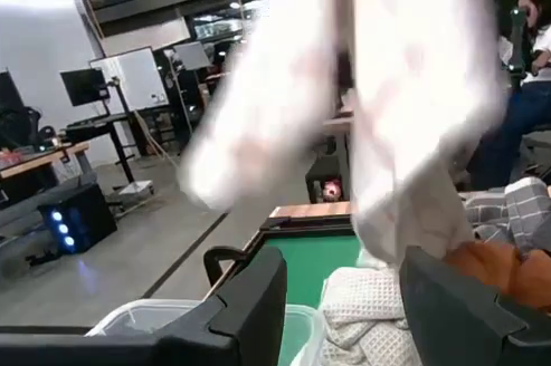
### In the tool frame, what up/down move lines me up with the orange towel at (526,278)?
18.3 centimetres down

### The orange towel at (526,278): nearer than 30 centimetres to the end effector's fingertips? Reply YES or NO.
NO

